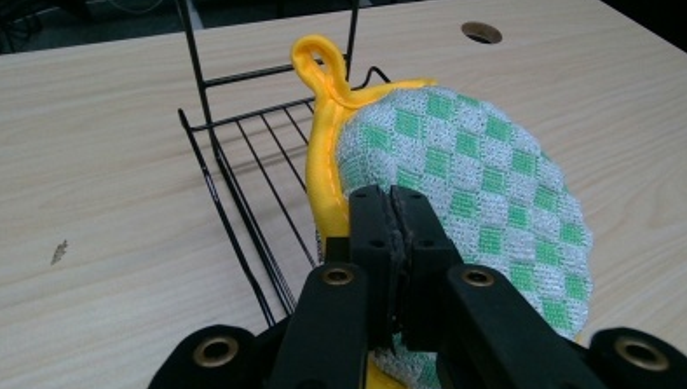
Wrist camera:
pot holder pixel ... (471, 184)
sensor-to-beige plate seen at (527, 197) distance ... not in the image
